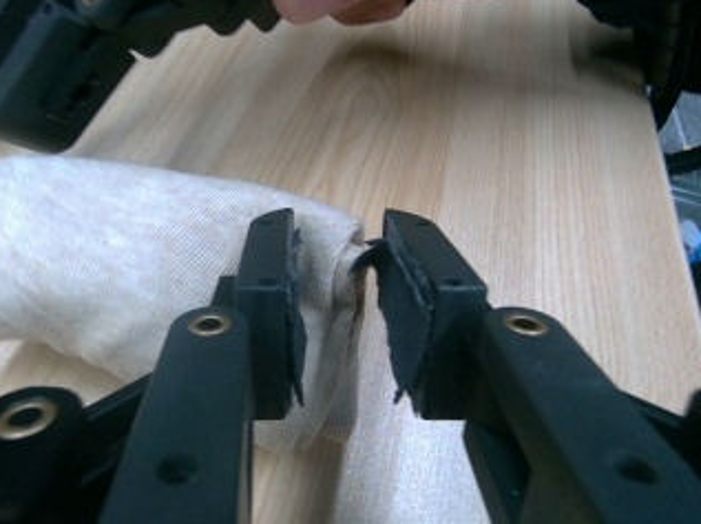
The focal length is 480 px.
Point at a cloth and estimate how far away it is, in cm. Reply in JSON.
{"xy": [67, 250], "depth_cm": 9.8}
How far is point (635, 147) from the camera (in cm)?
18.6
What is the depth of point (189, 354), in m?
0.062
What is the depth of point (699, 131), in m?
1.126
